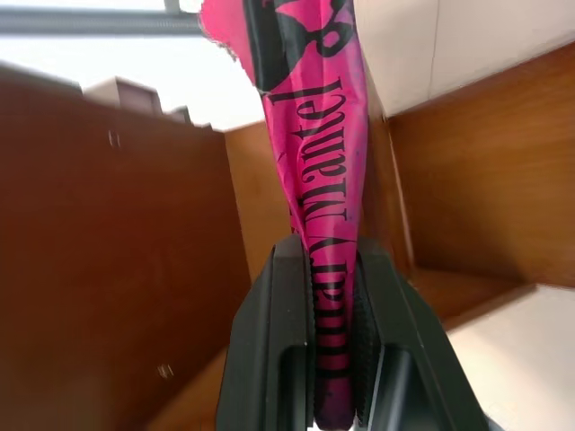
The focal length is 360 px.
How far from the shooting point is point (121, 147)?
7.91 inches

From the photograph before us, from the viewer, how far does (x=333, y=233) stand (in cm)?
7.5

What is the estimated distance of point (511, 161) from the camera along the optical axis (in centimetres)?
26.3

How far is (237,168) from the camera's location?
31.3 cm

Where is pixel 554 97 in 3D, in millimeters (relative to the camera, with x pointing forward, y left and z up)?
(228, -174, 78)

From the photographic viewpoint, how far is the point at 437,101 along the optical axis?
30.9 cm

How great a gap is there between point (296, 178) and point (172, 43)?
0.739m

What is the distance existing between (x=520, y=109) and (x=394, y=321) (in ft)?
0.835

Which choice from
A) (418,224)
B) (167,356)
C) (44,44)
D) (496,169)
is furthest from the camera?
(44,44)

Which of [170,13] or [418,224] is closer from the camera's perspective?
[418,224]

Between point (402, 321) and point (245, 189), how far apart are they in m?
0.261

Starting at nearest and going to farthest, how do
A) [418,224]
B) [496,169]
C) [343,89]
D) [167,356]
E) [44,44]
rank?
1. [343,89]
2. [167,356]
3. [496,169]
4. [418,224]
5. [44,44]

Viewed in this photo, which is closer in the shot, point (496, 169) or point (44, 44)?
point (496, 169)

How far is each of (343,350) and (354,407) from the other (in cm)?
1.2

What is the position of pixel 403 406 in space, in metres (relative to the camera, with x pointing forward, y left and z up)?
(0.061, -0.020, -0.033)

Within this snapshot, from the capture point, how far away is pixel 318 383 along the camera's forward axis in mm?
74

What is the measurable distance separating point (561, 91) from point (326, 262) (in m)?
0.242

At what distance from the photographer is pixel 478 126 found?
0.280 meters

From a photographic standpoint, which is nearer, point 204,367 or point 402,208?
point 204,367

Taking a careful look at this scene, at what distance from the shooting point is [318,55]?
7.6 centimetres

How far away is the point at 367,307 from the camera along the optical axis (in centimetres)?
6.6

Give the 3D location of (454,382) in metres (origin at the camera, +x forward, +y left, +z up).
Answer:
(0.057, -0.027, -0.027)

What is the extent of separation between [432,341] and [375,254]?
22 mm
